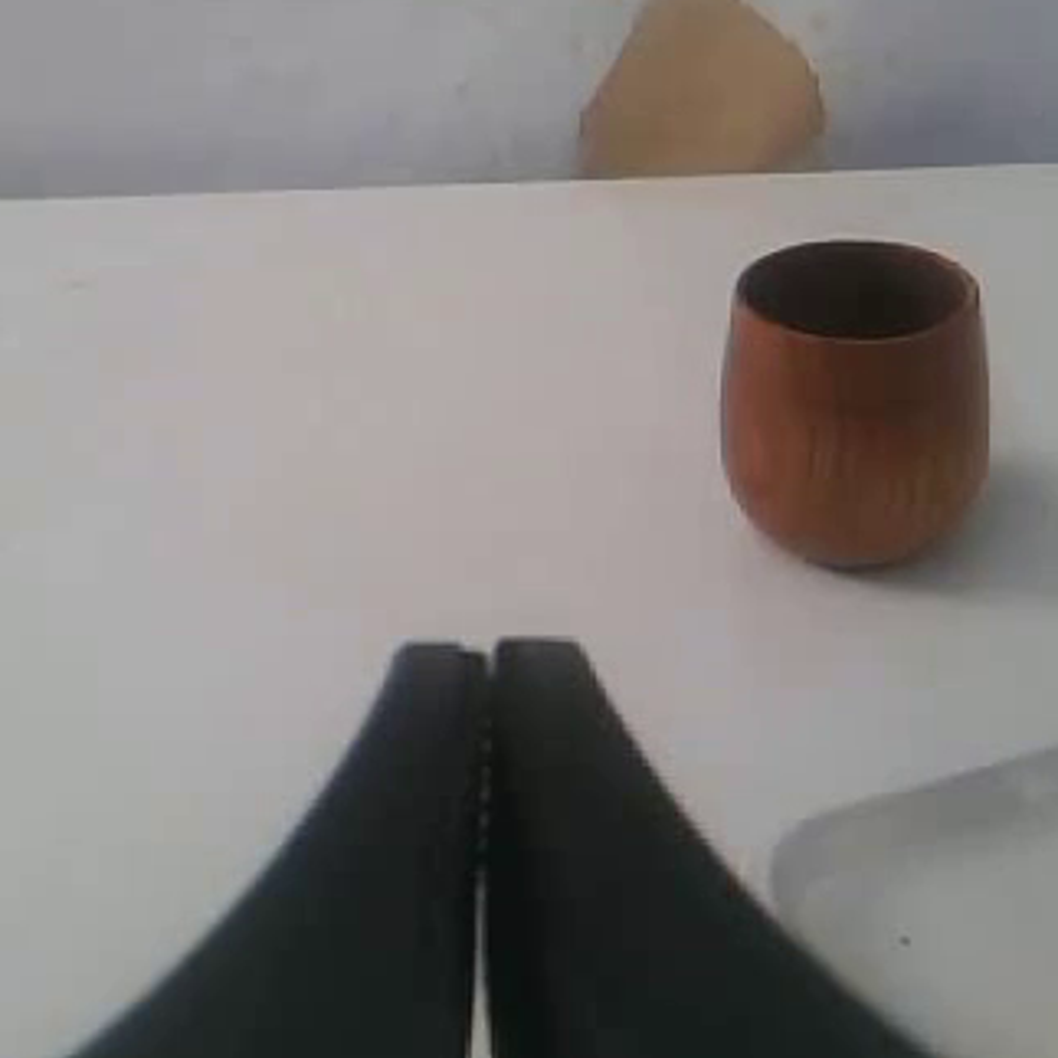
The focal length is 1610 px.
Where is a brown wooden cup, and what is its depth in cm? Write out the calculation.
Pixel: (853, 381)
Edges: (854, 244), (854, 565)
Apparent span = 565 - 244 = 321 px
True span ≈ 8.9 cm
Depth = focal length * true span / apparent span = 1610 * 8.9 / 321 = 44.6 cm
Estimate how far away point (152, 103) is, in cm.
72.4
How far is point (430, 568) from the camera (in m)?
0.462
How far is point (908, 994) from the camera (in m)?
0.335
